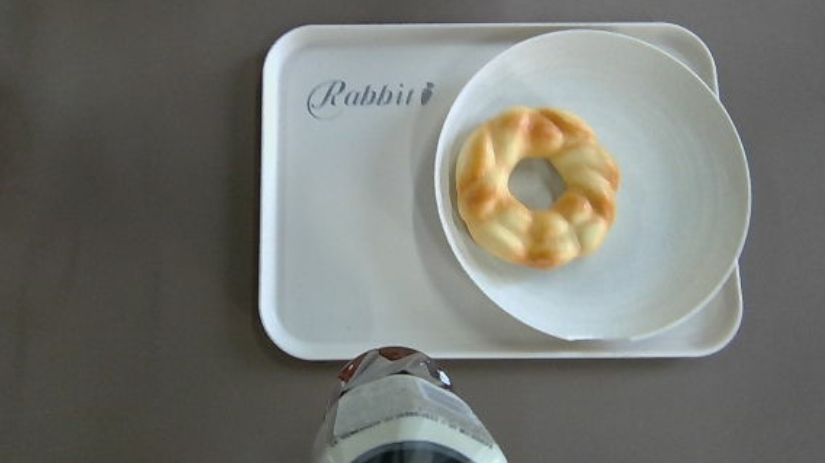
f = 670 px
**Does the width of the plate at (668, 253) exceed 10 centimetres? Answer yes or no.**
yes

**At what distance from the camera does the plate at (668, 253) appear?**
43.6 centimetres

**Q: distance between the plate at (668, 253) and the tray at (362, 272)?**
19.9 centimetres

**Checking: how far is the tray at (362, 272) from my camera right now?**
43.9 centimetres

